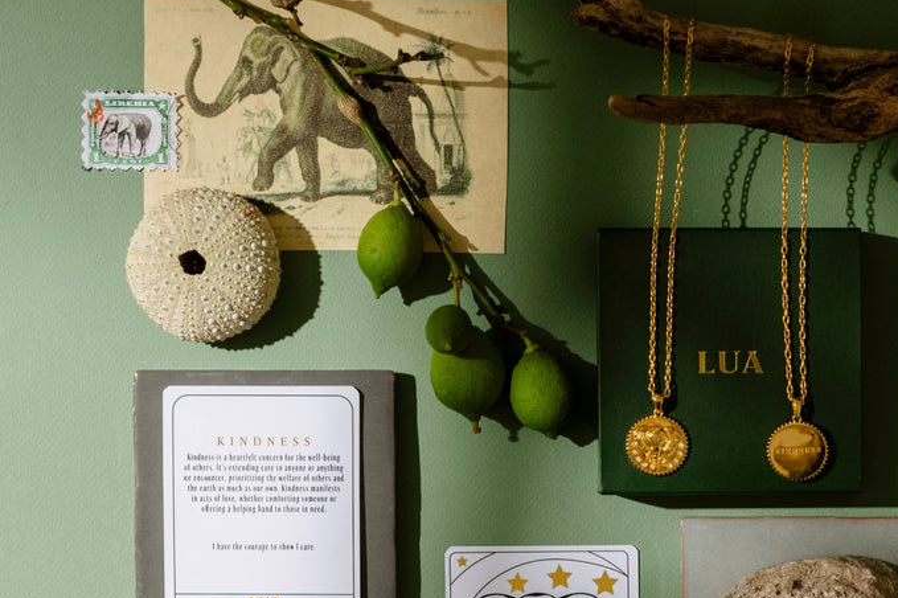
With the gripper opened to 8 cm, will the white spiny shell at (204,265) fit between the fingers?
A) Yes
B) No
A
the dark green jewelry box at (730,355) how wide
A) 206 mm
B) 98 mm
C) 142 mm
B
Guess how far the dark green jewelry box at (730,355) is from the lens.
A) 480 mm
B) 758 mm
A
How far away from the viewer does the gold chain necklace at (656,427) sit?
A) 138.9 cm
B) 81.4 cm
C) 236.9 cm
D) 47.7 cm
D
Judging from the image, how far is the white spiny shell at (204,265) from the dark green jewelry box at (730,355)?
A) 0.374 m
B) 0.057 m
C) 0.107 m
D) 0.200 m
D
